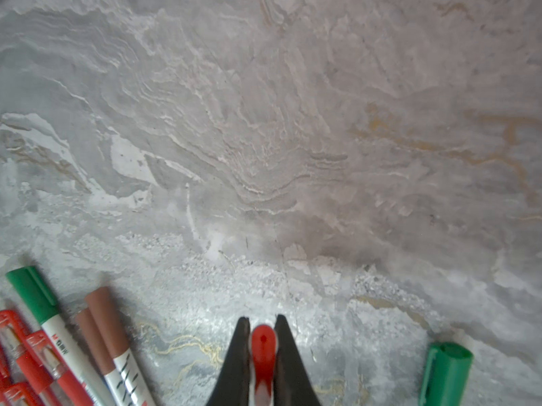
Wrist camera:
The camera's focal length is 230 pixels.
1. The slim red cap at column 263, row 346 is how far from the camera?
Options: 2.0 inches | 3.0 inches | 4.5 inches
3.0 inches
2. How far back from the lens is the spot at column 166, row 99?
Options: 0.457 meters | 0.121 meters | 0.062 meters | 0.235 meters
0.121 meters
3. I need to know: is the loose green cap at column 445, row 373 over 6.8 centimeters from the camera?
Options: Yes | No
Yes
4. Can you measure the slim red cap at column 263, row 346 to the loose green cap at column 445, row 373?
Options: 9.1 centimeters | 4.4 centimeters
9.1 centimeters
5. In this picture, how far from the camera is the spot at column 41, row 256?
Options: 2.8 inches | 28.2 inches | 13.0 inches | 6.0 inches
6.0 inches
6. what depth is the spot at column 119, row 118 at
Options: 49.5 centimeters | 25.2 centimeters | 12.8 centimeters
12.8 centimeters
